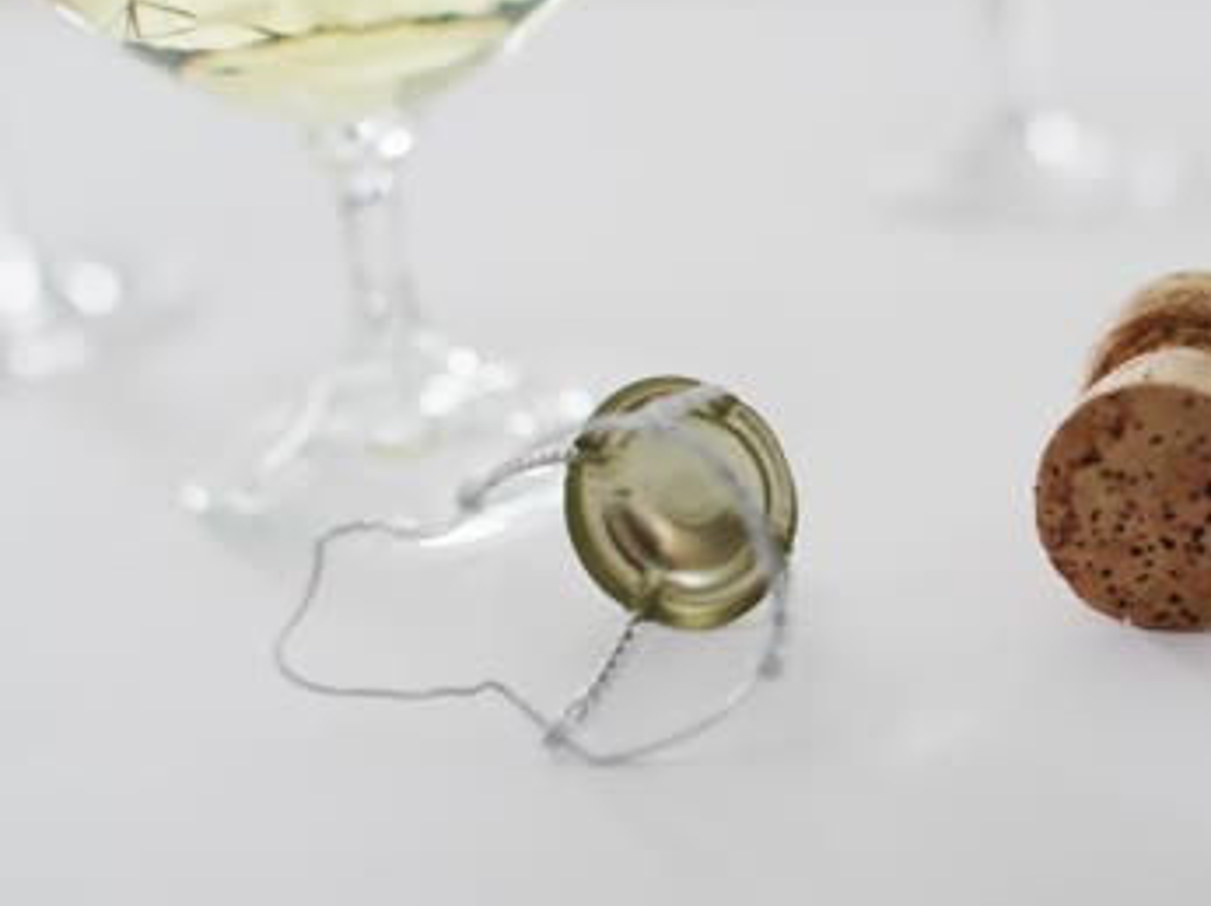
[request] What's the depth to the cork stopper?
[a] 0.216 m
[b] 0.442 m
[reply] [b] 0.442 m
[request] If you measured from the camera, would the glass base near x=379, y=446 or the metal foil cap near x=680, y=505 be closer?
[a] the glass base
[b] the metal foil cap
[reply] [b] the metal foil cap
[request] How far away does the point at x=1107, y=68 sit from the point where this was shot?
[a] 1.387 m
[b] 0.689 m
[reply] [b] 0.689 m
